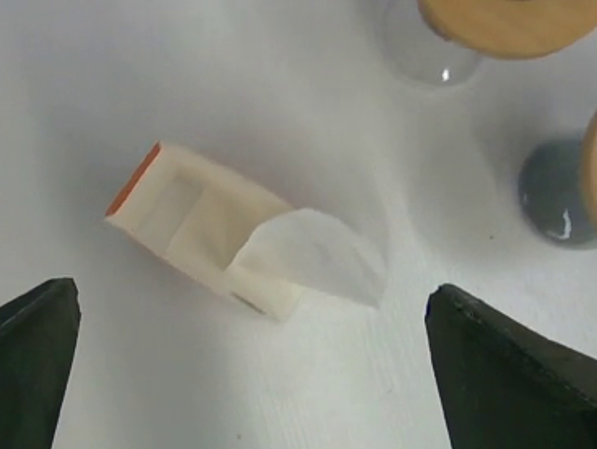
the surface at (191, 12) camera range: 47.3 cm
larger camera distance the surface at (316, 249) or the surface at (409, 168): the surface at (409, 168)
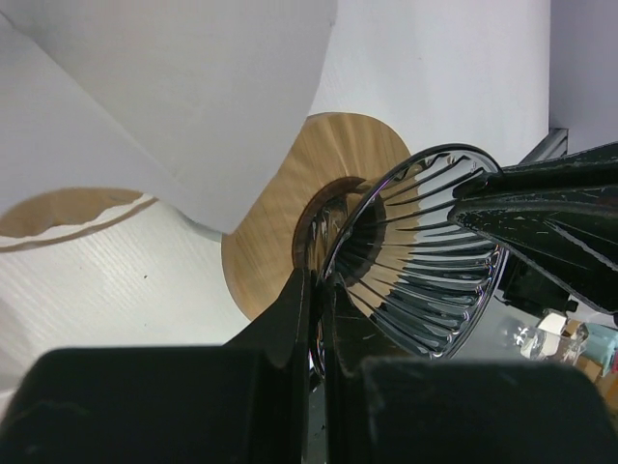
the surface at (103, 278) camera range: 25.5 cm
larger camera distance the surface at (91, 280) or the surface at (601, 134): the surface at (601, 134)
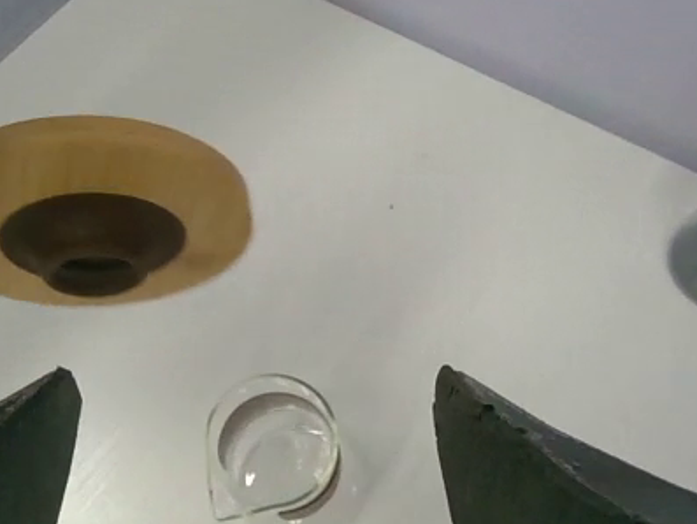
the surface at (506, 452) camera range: 10.9 cm
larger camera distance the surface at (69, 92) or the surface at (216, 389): the surface at (69, 92)
